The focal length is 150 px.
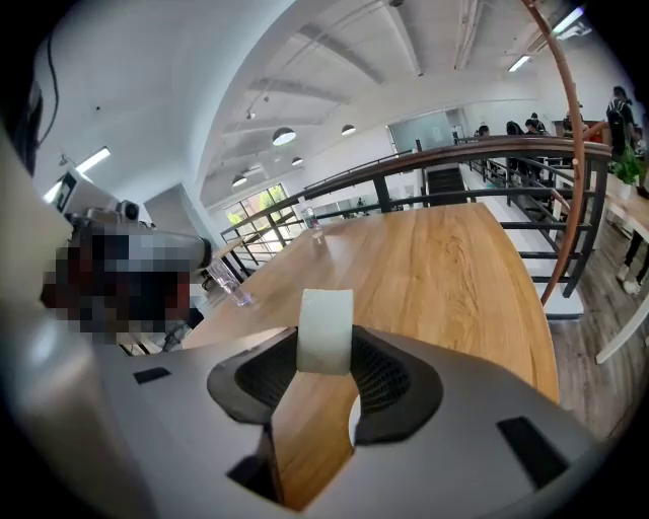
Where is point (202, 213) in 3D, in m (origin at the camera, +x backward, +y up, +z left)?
(-2.579, 0.835, 2.518)

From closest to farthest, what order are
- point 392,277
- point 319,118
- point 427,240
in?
point 392,277, point 427,240, point 319,118

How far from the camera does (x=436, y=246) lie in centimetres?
38.4

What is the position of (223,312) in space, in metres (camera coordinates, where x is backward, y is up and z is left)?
(-0.533, -0.236, 0.414)

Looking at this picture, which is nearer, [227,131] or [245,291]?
[245,291]

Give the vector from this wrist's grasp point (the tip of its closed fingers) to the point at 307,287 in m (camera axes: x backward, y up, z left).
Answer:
(-0.367, -0.051, 0.051)

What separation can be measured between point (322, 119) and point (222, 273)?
6215 mm

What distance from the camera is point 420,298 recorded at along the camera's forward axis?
282 millimetres

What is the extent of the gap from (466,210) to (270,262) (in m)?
0.922

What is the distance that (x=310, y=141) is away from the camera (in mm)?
5368

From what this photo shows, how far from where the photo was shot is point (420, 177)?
3732mm

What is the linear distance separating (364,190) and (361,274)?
5.388 meters

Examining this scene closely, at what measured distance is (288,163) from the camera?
582.7 centimetres

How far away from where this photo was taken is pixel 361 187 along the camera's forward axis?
16.836ft

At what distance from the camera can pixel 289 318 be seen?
0.385 metres

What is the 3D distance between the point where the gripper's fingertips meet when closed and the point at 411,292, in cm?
27.8

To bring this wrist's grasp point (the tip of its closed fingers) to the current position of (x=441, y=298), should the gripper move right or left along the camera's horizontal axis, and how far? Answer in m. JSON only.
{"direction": "right", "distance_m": 0.236}

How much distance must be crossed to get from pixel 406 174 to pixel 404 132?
5.302 feet

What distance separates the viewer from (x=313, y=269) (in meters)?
0.553

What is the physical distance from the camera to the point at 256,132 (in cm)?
351.8

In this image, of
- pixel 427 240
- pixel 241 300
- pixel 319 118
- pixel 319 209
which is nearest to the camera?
pixel 427 240

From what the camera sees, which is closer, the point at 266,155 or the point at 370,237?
the point at 370,237

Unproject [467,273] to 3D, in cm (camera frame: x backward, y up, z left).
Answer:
(-26.9, -4.2, -31.5)

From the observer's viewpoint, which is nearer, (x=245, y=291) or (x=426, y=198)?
(x=245, y=291)

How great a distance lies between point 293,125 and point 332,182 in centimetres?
485.0

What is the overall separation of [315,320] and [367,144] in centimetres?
647.9

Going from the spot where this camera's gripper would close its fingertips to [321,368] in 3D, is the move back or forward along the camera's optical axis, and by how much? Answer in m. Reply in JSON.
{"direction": "back", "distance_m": 0.023}
